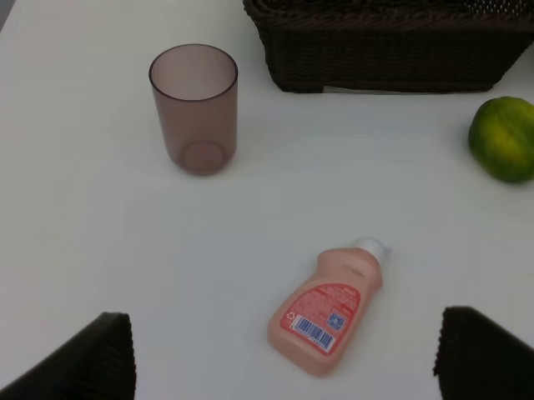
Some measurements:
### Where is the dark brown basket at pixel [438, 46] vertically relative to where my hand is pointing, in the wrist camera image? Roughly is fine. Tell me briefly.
Approximately 1 in up.

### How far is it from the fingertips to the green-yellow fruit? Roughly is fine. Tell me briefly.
16 in away.

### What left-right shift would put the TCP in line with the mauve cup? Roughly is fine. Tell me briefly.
Looks like 3 in to the left.

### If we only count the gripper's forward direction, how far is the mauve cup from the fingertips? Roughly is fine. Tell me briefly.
14 in or so.

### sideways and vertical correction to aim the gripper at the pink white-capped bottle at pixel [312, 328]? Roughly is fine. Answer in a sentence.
Adjust 1 in to the right and 6 in down.

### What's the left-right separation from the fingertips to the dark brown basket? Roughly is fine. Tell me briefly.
Probably 6 in to the right.

